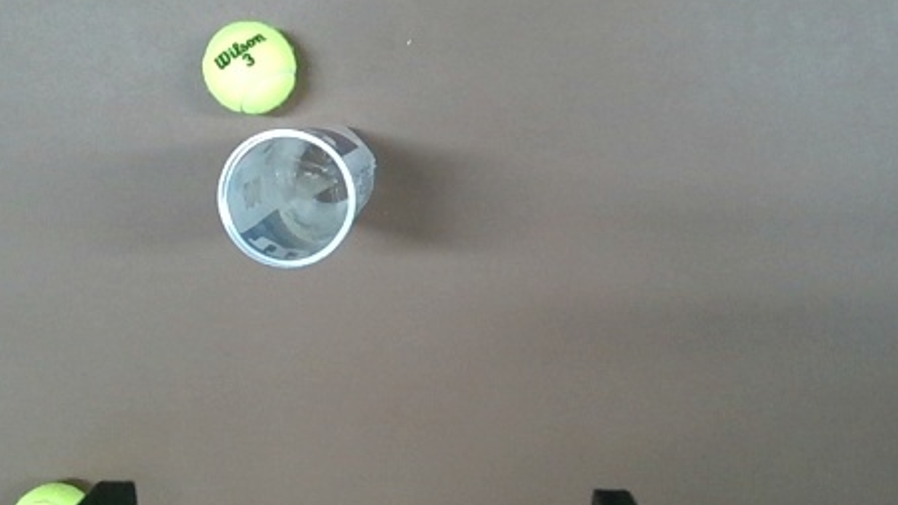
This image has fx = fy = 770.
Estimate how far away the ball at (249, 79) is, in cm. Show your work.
True size ≈ 6.7 cm
Opposite edges: (249, 20), (249, 112)
Size in pixels = 112 - 20 = 92 px
Distance = focal length · true size / size in pixels = 770 · 6.7 / 92 = 56.1 cm
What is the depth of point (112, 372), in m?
0.664
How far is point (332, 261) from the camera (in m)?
0.645
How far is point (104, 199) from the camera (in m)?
0.638
